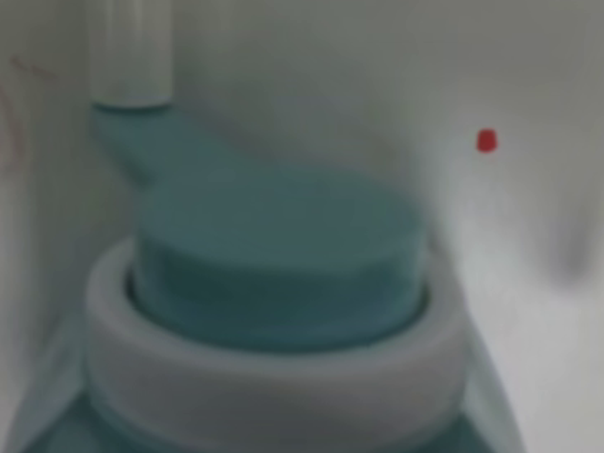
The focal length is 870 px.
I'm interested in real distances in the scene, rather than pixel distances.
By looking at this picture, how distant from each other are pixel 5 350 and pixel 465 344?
0.080 meters

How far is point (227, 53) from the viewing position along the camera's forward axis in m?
0.136

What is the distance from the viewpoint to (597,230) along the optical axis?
0.151 metres

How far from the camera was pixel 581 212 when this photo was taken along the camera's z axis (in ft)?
0.490

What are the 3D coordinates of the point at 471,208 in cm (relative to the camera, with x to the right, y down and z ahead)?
(2.8, -0.3, 14.8)

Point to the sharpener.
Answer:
(274, 265)

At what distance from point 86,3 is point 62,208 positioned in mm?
34

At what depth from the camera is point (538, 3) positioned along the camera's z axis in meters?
0.136

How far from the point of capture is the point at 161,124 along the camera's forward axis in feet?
0.452

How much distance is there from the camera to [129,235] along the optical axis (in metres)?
0.144

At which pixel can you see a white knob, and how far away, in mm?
(128, 27), 133 mm

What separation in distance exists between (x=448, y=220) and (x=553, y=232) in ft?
0.060

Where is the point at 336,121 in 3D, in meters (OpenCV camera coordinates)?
(0.006, -0.017, 0.141)

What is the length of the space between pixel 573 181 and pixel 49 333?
9.2 centimetres

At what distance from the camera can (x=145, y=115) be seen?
0.137m

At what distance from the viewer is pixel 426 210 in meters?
0.147
